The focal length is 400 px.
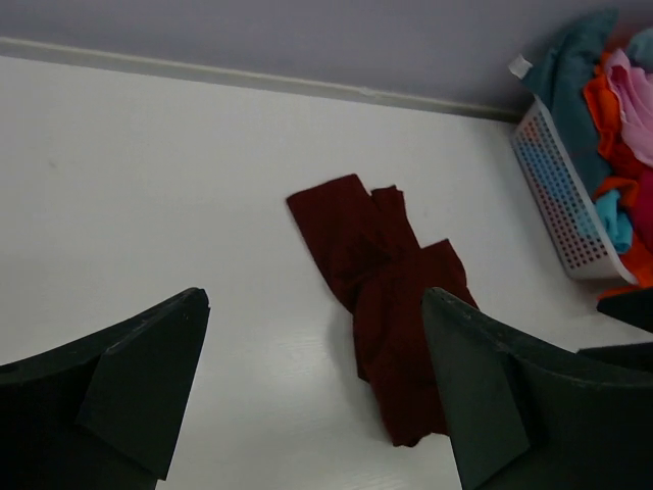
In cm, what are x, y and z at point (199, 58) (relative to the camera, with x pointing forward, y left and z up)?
(53.3, 17.5, 25.8)

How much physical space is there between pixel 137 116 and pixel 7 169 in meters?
0.143

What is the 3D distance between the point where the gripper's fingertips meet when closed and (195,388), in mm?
290

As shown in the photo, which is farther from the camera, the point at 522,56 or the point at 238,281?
the point at 522,56

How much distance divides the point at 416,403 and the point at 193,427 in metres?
0.220

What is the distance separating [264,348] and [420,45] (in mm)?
475

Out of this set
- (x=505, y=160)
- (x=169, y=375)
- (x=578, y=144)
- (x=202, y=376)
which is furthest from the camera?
(x=505, y=160)

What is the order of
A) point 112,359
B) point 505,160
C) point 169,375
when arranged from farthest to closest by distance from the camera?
point 505,160
point 169,375
point 112,359

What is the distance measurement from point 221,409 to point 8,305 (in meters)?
0.214

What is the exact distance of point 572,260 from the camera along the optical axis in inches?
24.47

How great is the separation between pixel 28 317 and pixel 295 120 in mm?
384

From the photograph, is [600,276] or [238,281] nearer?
[238,281]

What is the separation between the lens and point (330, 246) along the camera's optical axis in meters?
0.484

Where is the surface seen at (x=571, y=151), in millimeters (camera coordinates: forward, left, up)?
(575, -352, 144)

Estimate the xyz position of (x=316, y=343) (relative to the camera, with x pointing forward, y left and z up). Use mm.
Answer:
(446, 14, -103)

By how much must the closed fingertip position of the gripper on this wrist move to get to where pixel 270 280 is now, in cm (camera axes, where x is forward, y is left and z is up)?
(30.4, 6.1, -1.7)

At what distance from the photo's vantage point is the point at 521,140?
68.3cm

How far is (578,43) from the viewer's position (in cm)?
56.8

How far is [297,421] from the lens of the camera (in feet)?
1.340

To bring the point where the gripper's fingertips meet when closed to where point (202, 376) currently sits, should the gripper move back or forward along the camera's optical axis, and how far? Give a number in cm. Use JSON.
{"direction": "forward", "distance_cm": 24.1}

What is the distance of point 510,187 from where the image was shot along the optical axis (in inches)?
26.42

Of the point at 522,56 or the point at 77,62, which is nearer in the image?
the point at 77,62

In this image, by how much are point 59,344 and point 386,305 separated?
0.321 meters

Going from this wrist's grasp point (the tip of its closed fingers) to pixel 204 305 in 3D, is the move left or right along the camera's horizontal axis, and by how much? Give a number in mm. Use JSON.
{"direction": "left", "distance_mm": 40}

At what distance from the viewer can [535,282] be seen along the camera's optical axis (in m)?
0.611

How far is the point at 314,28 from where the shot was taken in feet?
1.700

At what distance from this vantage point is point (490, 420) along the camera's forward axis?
0.088 metres
